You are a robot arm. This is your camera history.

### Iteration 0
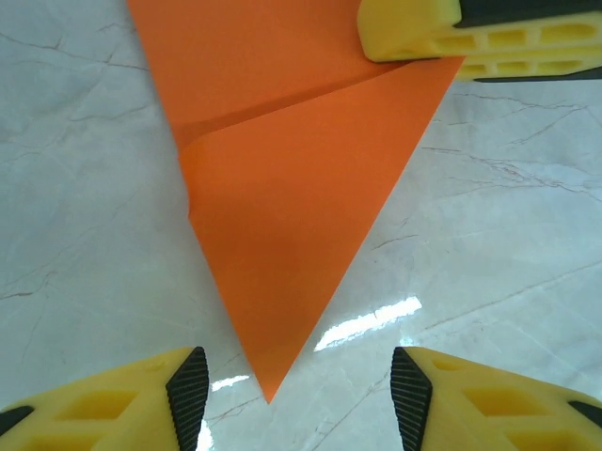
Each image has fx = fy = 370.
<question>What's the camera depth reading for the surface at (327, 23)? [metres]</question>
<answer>0.120</answer>
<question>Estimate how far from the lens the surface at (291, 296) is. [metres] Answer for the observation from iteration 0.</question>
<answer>0.127</answer>
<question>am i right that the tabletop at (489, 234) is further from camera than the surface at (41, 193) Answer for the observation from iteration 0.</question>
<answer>yep</answer>

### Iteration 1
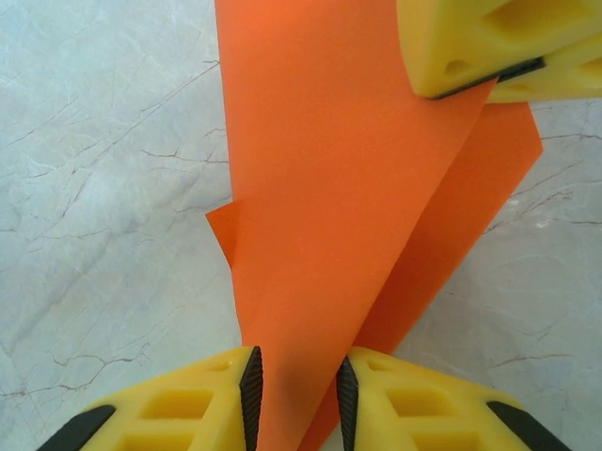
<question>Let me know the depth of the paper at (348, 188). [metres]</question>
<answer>0.088</answer>
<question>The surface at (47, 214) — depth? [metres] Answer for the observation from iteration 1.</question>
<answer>0.155</answer>

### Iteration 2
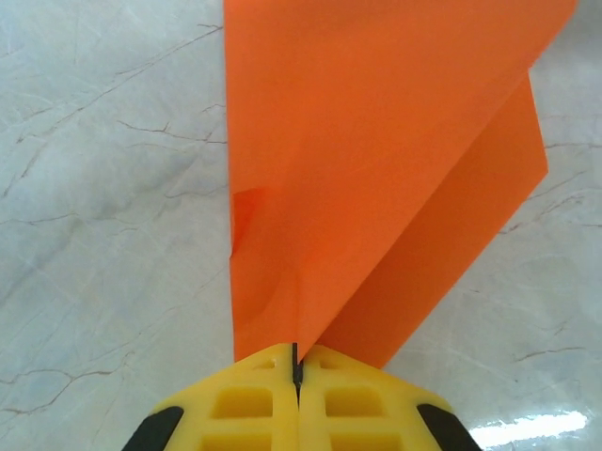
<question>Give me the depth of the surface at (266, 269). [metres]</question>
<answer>0.109</answer>
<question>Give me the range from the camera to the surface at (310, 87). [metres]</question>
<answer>0.117</answer>

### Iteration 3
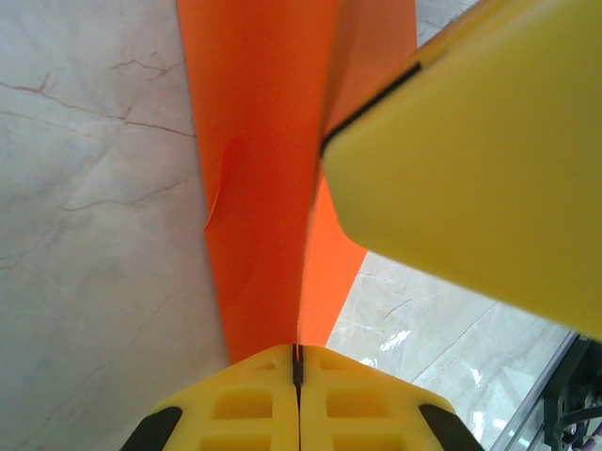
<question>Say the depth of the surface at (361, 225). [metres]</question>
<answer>0.052</answer>
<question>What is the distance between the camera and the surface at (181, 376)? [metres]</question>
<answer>0.090</answer>
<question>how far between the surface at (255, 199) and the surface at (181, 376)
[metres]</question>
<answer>0.047</answer>
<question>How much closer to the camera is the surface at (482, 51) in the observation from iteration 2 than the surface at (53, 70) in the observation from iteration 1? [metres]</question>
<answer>0.055</answer>
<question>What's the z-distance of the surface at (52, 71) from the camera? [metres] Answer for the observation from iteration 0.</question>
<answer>0.113</answer>
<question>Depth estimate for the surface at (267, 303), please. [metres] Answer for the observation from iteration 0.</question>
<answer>0.127</answer>
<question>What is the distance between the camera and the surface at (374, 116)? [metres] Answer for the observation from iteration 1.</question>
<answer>0.085</answer>
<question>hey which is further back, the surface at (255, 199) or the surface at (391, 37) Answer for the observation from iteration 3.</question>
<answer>surface at (391, 37)</answer>
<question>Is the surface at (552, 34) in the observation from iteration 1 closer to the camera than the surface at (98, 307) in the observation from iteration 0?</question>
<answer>yep</answer>
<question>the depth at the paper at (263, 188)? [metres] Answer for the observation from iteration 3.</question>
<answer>0.095</answer>
